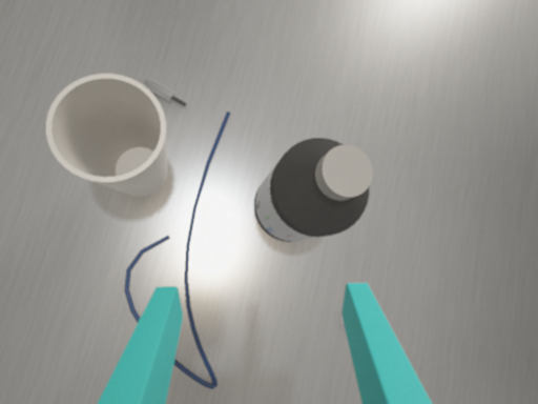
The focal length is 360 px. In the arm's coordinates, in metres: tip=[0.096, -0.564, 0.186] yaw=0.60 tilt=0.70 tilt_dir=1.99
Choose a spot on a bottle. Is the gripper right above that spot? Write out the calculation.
Bottle: at (313, 190)
Where the gripper would land, going straight down: (223, 270)
Gap right in the picture ≈ 0.048 m
Gap up in the picture ≈ 0.051 m
Picture right, in the arm's axes = (cos(yaw), sin(yaw)) = (cos(0.60), sin(0.60)) = (0.825, 0.565)
Picture up, in the arm's axes = (-sin(yaw), cos(yaw)) = (-0.565, 0.825)
Move = gap right * picture right + gap up * picture up = 0.048 * (0.825, 0.565) + 0.051 * (-0.565, 0.825) = (0.011, 0.069) m
Goal = tip + move = (0.096, -0.564) + (0.011, 0.069) = (0.107, -0.495) m
Distance to move = sqrt(0.011^2 + 0.069^2) = 0.070 m
Lined up (within 0.02 m)? 0.070 >= 0.02, so no
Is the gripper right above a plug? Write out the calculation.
Plug: at (162, 91)
Where the gripper would land, going straight down: (223, 270)
Gap right in the picture ≈ -0.057 m
Gap up in the picture ≈ 0.164 m
Picture right, in the arm's axes = (cos(yaw), sin(yaw)) = (cos(0.60), sin(0.60)) = (0.825, 0.565)
Picture up, in the arm's axes = (-sin(yaw), cos(yaw)) = (-0.565, 0.825)
Move = gap right * picture right + gap up * picture up = -0.057 * (0.825, 0.565) + 0.164 * (-0.565, 0.825) = (-0.140, 0.103) m
Goal = tip + move = (0.096, -0.564) + (-0.140, 0.103) = (-0.044, -0.461) m
Distance to move = sqrt((-0.140)^2 + 0.103^2) = 0.174 m
Lined up (within 0.02 m)? 0.174 >= 0.02, so no
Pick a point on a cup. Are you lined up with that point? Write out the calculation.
Cup: at (110, 134)
Where the gripper would land, going straight down: (223, 270)
Gap right in the picture ≈ -0.092 m
Gap up in the picture ≈ 0.109 m
Picture right, in the arm's axes = (cos(yaw), sin(yaw)) = (cos(0.60), sin(0.60)) = (0.825, 0.565)
Picture up, in the arm's axes = (-sin(yaw), cos(yaw)) = (-0.565, 0.825)
Move = gap right * picture right + gap up * picture up = -0.092 * (0.825, 0.565) + 0.109 * (-0.565, 0.825) = (-0.137, 0.038) m
Goal = tip + move = (0.096, -0.564) + (-0.137, 0.038) = (-0.041, -0.526) m
Distance to move = sqrt((-0.137)^2 + 0.038^2) = 0.142 m
Lined up (within 0.02 m)? 0.142 >= 0.02, so no
